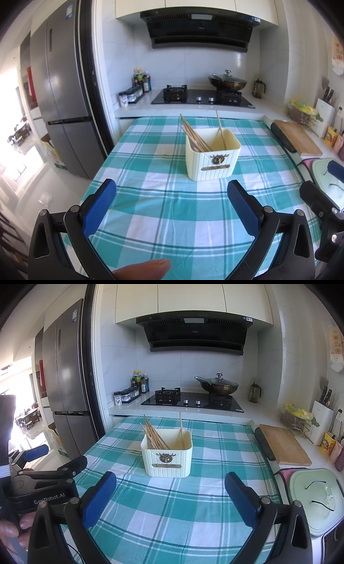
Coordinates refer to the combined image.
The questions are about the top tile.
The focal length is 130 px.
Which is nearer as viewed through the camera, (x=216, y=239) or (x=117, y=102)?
(x=216, y=239)

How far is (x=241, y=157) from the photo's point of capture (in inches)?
19.60

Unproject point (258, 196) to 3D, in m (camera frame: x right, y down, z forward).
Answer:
(0.288, 0.176, 0.339)

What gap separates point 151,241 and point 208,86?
132.1cm

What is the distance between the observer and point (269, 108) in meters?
0.814

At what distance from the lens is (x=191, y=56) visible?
3.505 ft

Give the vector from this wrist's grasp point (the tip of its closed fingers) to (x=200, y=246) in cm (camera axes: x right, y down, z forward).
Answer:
(7.2, 22.2, 11.7)

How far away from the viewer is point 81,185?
1264mm

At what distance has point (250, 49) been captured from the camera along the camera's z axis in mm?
893

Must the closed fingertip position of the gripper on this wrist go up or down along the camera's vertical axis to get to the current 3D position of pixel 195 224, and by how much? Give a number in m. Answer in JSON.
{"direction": "down", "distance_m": 0.185}

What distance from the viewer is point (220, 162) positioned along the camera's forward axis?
376 mm

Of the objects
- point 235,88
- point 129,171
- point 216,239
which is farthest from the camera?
point 235,88

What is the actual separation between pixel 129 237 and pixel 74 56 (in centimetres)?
102.5

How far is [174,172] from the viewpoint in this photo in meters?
0.467

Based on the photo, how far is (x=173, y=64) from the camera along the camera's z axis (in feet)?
3.731

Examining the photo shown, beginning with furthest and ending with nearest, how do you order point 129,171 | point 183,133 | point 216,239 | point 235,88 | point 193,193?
point 235,88 > point 183,133 > point 129,171 > point 193,193 > point 216,239

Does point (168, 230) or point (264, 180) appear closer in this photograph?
point (168, 230)

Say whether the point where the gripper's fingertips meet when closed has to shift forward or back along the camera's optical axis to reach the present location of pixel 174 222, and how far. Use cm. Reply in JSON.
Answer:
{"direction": "forward", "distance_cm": 18.0}

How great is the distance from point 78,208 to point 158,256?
0.937ft

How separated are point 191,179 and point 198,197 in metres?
0.073

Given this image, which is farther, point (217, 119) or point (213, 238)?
point (217, 119)

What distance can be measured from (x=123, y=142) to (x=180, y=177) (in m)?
0.356

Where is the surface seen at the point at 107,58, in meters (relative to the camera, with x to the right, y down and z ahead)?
(-0.416, -0.553, 0.671)

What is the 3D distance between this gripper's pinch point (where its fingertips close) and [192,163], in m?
0.268

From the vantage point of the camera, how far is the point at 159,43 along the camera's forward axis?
94.2cm

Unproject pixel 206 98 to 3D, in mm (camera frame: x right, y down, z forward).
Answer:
(278, -341, 959)

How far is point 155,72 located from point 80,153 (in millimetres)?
1099
